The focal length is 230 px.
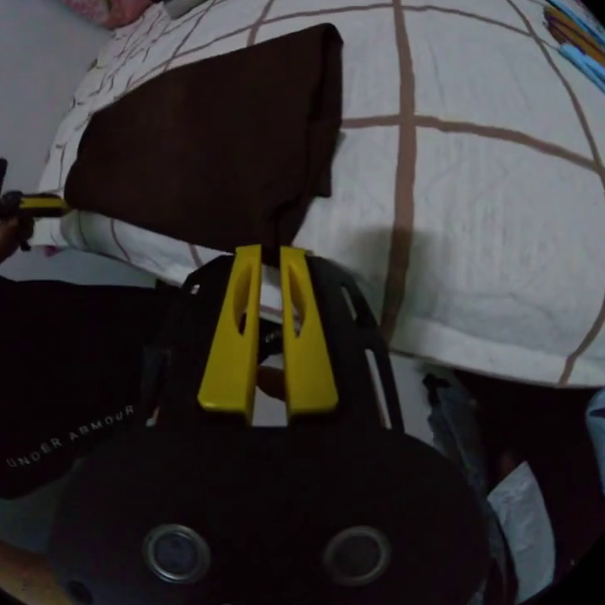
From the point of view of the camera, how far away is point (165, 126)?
0.27 meters

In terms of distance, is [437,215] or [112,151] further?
[112,151]

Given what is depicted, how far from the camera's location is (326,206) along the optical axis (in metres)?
0.22

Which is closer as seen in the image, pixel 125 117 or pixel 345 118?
pixel 345 118

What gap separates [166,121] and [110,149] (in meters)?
0.20

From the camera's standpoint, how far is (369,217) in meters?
0.21

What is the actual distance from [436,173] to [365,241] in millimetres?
93

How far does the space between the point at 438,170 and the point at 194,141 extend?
0.30 meters

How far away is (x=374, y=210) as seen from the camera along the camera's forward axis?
7.98 inches

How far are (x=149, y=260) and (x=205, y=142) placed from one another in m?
0.24

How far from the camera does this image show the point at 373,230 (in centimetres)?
20.7

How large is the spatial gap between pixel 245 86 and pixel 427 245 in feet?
0.96

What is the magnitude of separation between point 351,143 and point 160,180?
0.27 m

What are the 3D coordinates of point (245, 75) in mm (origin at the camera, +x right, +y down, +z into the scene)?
(-67, -300, 211)

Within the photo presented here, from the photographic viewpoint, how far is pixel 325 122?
0.20 metres

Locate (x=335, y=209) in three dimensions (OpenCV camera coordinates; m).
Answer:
(0.034, -0.091, 0.218)

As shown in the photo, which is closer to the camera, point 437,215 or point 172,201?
point 437,215

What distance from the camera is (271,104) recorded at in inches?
8.24

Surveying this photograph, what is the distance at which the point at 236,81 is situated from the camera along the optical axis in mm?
216

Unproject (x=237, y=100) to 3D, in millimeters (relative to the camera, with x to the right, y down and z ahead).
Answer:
(-76, -258, 220)

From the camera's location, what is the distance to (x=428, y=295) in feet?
0.67
